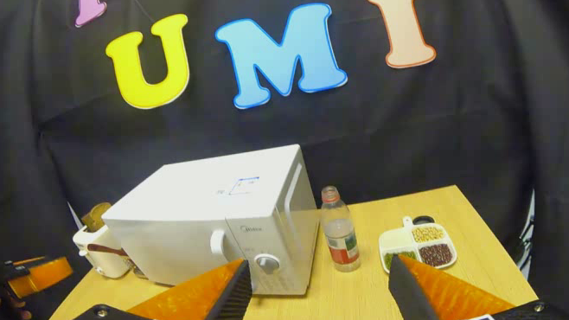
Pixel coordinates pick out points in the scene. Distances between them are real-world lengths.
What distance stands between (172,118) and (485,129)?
907 mm

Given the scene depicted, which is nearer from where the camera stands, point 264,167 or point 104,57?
point 264,167

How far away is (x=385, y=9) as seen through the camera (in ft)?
1.912

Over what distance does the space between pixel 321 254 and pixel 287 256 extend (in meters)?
0.187

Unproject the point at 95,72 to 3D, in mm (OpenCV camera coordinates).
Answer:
(-660, -324, 737)

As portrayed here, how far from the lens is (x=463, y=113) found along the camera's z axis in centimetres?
62.6

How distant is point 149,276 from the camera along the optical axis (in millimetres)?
555

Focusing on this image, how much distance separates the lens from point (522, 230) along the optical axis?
0.698 metres

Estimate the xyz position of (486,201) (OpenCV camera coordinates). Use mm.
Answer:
(624, 156, 687)

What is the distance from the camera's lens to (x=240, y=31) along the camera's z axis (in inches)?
25.65

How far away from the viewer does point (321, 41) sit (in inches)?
25.01

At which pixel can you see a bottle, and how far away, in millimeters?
[339, 240], 470 millimeters

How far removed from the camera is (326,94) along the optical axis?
676mm

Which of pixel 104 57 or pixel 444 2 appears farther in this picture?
pixel 104 57

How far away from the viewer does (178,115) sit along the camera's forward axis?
755 millimetres

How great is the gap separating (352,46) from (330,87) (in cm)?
13.6

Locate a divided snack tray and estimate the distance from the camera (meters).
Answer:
(418, 245), 0.490 meters

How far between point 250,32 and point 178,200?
500 millimetres

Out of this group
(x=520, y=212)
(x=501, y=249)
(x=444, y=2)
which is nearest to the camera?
(x=501, y=249)
